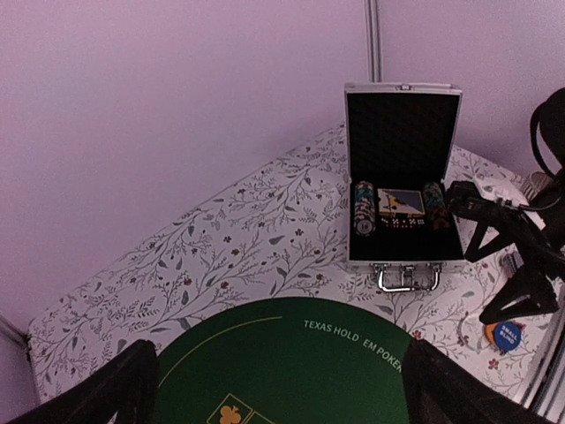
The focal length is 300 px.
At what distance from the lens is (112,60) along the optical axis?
41.4 cm

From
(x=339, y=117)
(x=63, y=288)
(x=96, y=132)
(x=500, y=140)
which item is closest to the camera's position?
(x=96, y=132)

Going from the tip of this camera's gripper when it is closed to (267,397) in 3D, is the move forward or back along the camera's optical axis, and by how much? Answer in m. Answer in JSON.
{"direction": "forward", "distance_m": 0.261}

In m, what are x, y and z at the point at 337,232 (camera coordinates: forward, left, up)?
(0.556, -0.108, -0.046)

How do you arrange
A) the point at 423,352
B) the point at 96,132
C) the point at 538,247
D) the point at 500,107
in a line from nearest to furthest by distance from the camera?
the point at 423,352
the point at 538,247
the point at 96,132
the point at 500,107

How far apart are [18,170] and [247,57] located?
19.58 inches

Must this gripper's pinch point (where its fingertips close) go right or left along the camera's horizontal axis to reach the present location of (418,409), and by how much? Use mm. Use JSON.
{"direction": "right", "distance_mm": 46}

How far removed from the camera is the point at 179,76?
50.9cm

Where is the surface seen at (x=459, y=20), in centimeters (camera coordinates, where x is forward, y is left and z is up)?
(54.2, -43.6, 45.4)

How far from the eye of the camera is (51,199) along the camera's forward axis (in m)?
0.444

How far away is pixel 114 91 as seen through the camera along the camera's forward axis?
443 mm

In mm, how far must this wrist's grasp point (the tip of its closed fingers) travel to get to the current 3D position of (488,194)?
213

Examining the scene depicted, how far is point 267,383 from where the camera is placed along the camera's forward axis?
37.0 centimetres

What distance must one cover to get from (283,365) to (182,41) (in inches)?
22.30

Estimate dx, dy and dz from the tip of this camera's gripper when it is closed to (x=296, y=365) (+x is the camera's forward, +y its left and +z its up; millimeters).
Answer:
(290, -23, -169)

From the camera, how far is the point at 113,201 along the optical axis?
0.536 m

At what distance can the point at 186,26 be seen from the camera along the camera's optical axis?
1.527ft

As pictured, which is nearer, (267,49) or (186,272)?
(186,272)

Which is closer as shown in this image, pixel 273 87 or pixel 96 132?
pixel 96 132

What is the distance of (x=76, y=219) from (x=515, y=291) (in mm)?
667

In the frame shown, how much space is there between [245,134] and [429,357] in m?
0.647

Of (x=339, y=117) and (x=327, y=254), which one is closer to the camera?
(x=327, y=254)

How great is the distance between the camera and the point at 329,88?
774 millimetres

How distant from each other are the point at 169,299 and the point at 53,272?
27.7 cm

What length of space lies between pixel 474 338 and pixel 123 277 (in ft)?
2.111

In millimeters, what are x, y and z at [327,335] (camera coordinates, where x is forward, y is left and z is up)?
(411, -69, -186)

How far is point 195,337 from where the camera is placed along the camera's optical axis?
43.7cm
